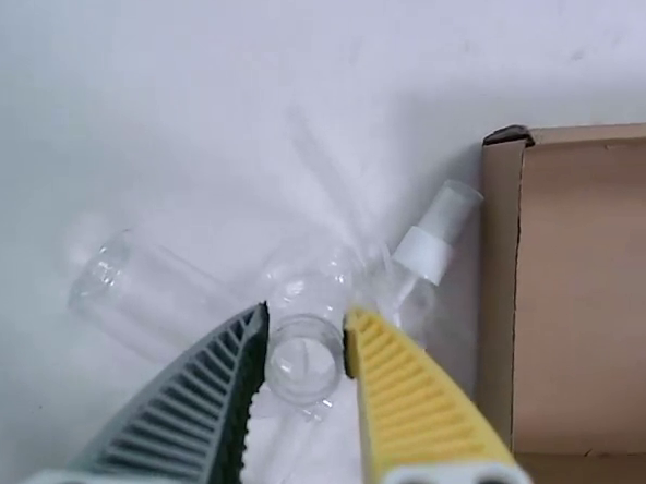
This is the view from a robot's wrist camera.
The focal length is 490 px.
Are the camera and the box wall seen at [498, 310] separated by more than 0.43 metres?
Nope
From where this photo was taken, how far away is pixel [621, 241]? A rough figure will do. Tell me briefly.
Approximately 0.22 metres.
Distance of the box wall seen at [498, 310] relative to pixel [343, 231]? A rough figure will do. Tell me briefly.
~0.07 metres
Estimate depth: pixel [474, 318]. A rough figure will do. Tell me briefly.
Looks like 0.22 metres.
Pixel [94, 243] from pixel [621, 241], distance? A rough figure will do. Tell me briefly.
Straight line: 0.23 metres.
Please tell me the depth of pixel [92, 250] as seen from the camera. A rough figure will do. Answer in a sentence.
That's 0.22 metres.
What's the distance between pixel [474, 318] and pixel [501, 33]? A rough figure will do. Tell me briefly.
About 0.12 metres, straight-line.
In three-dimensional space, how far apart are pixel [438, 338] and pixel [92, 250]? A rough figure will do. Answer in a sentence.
The distance is about 0.16 metres.
